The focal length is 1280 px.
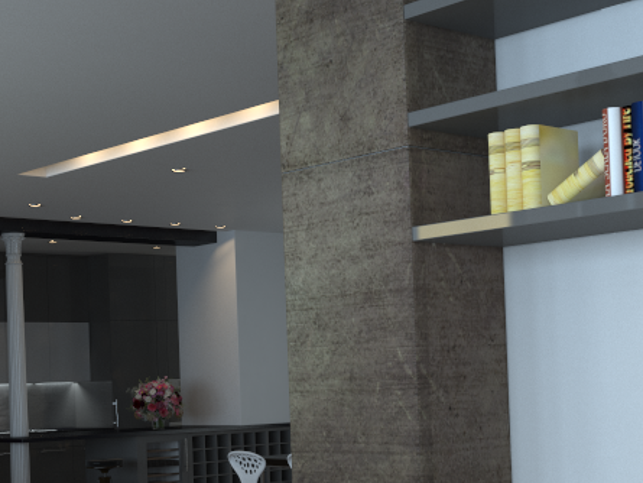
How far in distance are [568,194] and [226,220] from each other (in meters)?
9.54

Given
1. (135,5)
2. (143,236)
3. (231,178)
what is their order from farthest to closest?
(143,236) > (231,178) > (135,5)

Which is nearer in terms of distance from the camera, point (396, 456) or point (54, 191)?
point (396, 456)

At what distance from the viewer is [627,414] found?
3.57 m

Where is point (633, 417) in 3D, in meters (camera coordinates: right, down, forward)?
(0.84, 0.48, 3.56)

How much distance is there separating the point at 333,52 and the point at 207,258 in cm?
1011

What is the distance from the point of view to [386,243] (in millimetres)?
3668

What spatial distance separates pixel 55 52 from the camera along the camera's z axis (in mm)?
6198

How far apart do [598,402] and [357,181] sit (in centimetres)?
91

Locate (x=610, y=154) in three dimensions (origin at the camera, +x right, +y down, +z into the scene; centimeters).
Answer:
(69, -21, 325)

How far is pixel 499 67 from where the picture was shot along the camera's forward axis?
3.94 meters

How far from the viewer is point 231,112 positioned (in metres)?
7.78

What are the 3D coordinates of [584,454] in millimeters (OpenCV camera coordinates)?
(729, 598, 3655)

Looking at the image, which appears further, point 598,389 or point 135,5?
point 135,5

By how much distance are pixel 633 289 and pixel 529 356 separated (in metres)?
0.38

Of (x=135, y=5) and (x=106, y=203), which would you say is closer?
(x=135, y=5)

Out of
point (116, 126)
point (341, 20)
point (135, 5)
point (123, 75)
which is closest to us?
point (341, 20)

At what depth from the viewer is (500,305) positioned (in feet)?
12.7

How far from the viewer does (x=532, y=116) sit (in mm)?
3596

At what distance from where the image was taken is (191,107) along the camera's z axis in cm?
759

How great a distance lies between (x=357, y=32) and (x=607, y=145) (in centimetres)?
88

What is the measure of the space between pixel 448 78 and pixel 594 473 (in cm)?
118

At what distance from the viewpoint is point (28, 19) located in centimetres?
562
